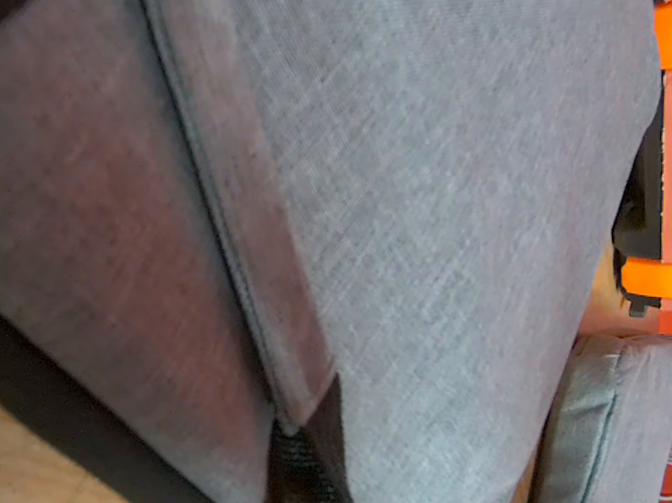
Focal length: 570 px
- what depth is the surface at (x=128, y=163) at
(Unit: millimetres)
- 83mm.
- Tell me the distance from the camera to the surface at (x=251, y=29). (Unit: millimetres)
- 96mm.
- Camera distance of the surface at (x=373, y=457), in millimetres?
- 143mm.
- How much distance separates the camera from the surface at (x=511, y=199), in millimetres?
- 176mm.
- Which sits closer to the camera, the surface at (x=536, y=224) or the surface at (x=403, y=177), in this frame?
- The surface at (x=403, y=177).
- Say how far the surface at (x=251, y=29) is from the surface at (x=511, y=199). (Unit: millimetres)
- 102mm.
- What's the length of the vector from the surface at (x=403, y=177) to the surface at (x=536, y=224), in millimetres?
- 77mm.
- the depth at the surface at (x=472, y=433), in millimetres?
- 175mm.
